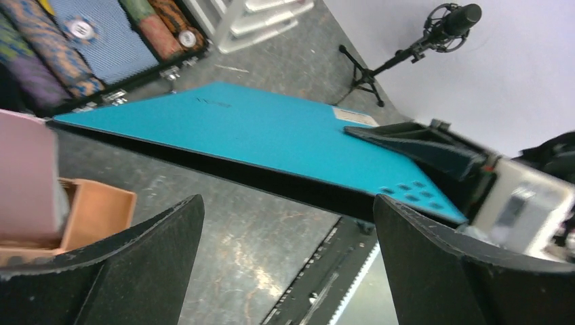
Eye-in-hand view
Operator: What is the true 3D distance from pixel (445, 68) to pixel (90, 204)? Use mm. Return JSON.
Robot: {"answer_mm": 809}
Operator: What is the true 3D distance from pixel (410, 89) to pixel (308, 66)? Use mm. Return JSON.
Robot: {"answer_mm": 321}
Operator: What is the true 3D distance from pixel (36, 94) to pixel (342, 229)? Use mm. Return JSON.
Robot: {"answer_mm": 572}
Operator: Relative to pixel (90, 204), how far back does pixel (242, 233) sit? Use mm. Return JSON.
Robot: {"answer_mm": 114}
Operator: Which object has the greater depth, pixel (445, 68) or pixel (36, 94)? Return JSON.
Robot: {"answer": "pixel (445, 68)"}
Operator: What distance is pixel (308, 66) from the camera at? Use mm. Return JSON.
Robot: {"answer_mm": 703}
